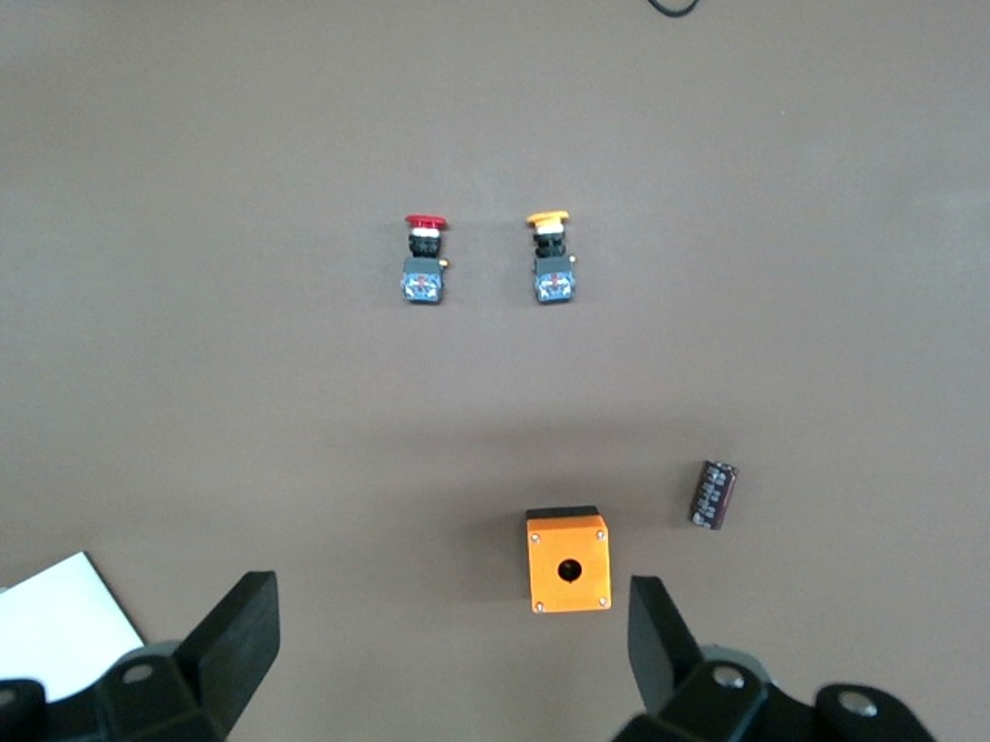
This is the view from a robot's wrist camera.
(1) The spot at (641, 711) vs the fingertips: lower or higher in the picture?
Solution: lower
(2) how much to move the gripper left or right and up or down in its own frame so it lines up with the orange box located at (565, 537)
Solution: right by 7.3 centimetres, then down by 12.9 centimetres
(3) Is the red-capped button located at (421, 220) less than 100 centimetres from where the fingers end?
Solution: yes
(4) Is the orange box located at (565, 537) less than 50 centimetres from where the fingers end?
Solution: yes
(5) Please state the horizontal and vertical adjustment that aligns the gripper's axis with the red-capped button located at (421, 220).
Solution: left by 5.6 centimetres, then up by 15.4 centimetres
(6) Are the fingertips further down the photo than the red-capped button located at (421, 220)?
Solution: yes
